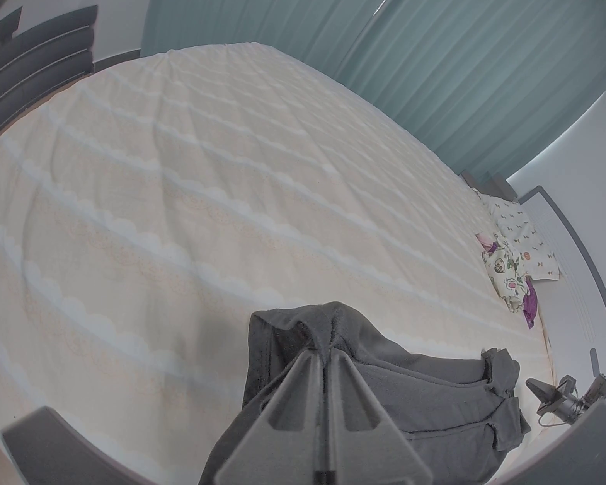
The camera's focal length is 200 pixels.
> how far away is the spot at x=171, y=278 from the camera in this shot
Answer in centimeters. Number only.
14.5
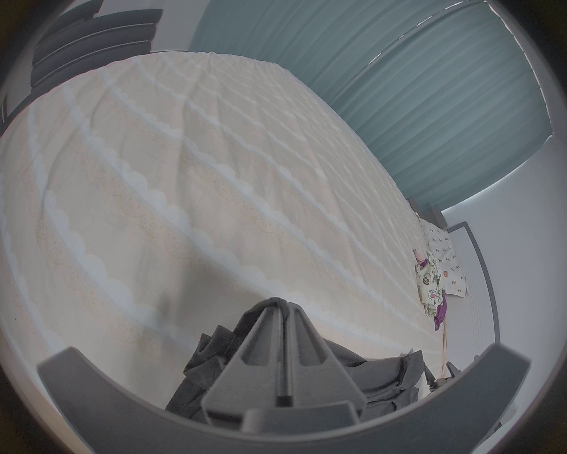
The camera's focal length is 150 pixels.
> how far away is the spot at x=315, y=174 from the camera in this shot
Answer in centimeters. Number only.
28.1
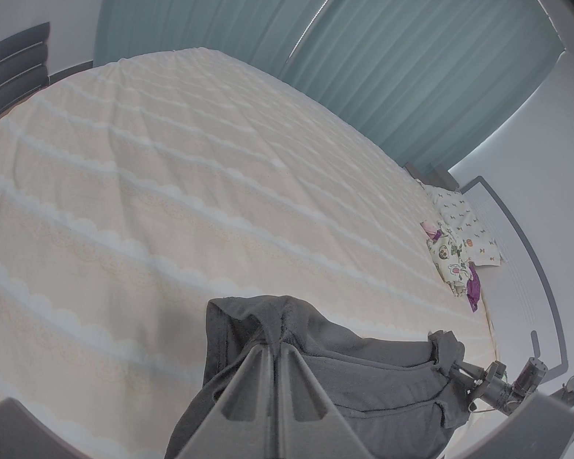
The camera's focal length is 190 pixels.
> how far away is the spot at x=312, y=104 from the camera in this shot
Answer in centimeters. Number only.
85.3
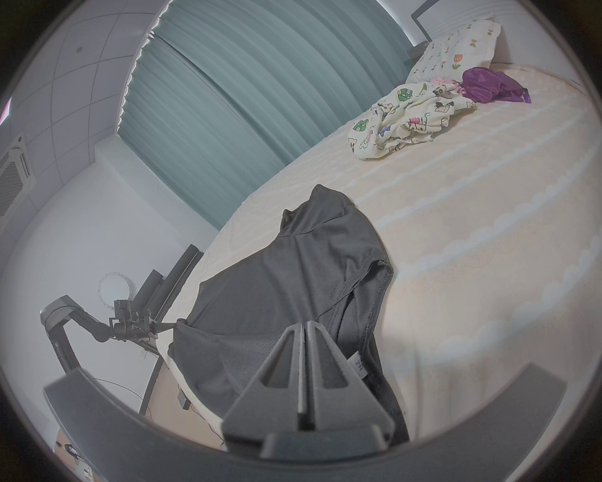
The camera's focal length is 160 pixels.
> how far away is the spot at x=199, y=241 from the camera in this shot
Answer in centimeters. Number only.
227.8
